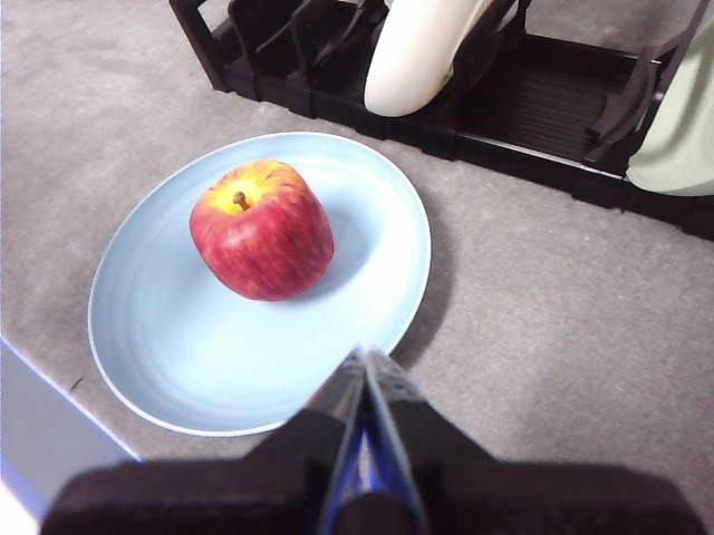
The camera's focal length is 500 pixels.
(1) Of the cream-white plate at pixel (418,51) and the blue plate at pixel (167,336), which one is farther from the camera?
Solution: blue plate
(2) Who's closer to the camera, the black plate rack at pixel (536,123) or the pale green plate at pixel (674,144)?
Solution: pale green plate
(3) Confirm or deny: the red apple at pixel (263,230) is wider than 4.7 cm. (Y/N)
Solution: Y
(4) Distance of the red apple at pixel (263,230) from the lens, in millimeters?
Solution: 240
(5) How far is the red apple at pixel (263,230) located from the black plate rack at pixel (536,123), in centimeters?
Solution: 19.8
